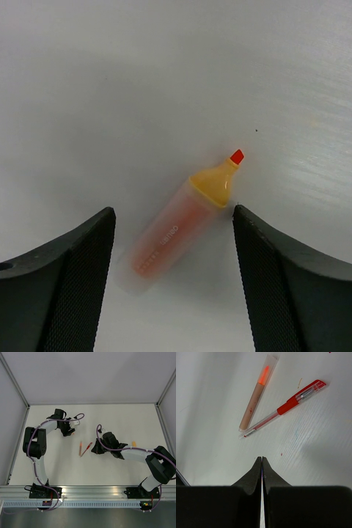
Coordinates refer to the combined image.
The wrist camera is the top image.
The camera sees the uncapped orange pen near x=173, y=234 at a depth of 5.9 in.
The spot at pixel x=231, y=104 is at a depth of 5.4 in.
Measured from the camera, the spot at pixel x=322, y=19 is 4.7 in away.
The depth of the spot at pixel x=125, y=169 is 6.2 in.
